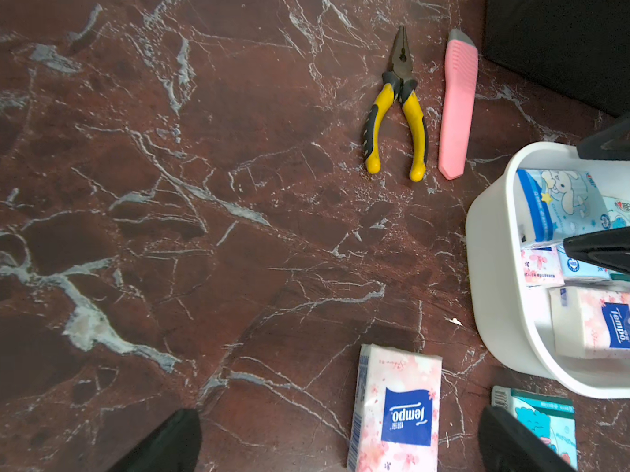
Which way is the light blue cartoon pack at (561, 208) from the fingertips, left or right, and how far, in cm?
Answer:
right by 16.0
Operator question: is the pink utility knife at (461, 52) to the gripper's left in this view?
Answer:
no
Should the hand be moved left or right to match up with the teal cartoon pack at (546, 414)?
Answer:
right
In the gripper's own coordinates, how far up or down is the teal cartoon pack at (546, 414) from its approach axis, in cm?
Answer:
down by 9.9
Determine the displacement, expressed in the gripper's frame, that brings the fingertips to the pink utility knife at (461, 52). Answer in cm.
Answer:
right by 12.2, up by 12.1, forward by 28.6
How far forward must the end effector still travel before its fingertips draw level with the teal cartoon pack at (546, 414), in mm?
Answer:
73
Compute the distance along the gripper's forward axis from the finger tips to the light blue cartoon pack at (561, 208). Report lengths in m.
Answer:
0.141
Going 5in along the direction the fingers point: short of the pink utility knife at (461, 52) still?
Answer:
yes
